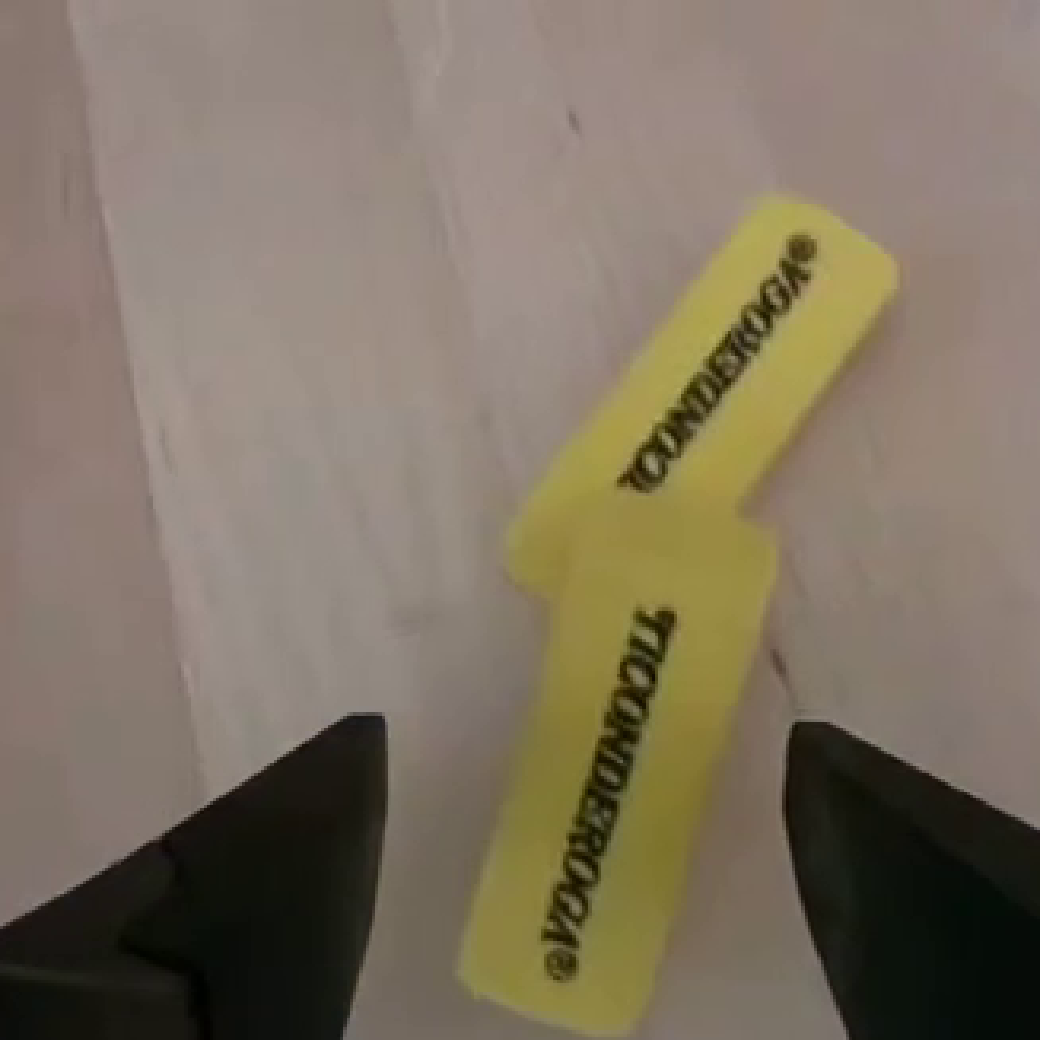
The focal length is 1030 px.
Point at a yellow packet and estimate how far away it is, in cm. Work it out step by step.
Pixel: (672, 561)
Endpoints: (547, 1019), (689, 507)
Span in pixels = sqrt((689 - 547)^2 + (1019 - 507)^2) = 531 px
True span: about 6.0 cm
Distance = focal length * true span / span in pixels = 1030 * 6.0 / 531 = 11.6 cm
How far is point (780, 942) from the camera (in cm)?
12.2
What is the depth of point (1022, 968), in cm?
6.6
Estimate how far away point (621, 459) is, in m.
0.124
